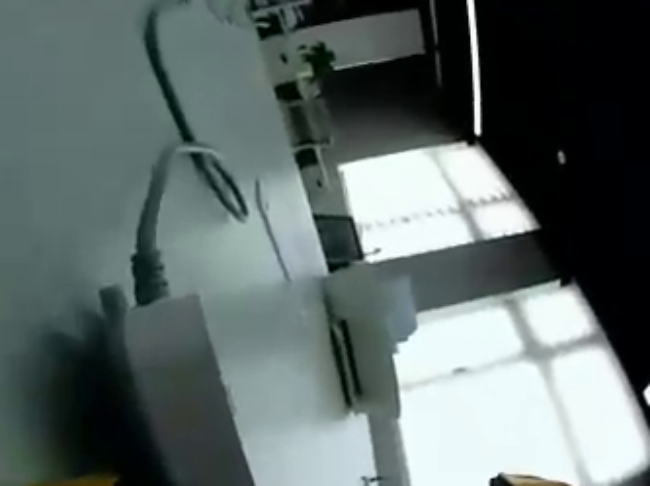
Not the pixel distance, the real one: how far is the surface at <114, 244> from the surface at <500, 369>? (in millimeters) I'd say 2870 mm.
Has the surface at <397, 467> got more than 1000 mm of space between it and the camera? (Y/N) Y
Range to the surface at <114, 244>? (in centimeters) That's 15.0 cm.
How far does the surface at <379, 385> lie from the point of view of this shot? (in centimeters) Close to 107.7 cm.
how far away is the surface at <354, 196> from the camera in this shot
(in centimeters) Roughly 424.2 cm from the viewpoint.
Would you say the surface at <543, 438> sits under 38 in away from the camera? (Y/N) N
